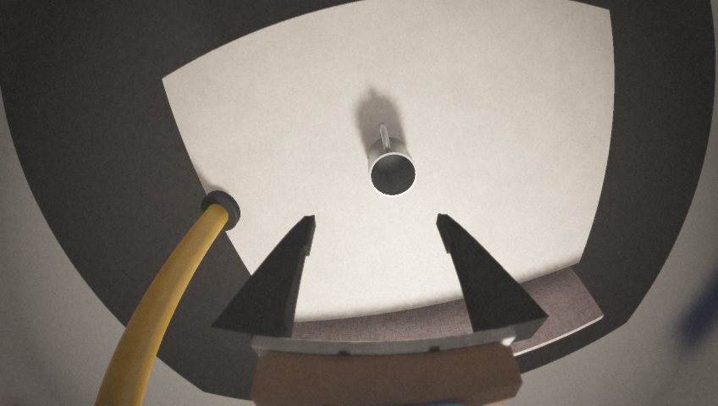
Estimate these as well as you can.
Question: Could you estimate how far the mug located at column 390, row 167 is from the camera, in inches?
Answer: Estimated at 17.9 inches.

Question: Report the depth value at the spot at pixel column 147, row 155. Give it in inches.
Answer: I'd estimate 53.5 inches.

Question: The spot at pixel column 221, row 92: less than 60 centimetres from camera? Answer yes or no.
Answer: yes

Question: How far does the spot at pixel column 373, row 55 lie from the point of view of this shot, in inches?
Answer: Maybe 14.3 inches.

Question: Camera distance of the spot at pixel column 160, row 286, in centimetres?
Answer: The camera is 27.1 centimetres from the spot at pixel column 160, row 286.

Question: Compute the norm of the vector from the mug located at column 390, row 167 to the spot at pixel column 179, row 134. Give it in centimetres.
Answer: About 147.7 centimetres, straight-line.

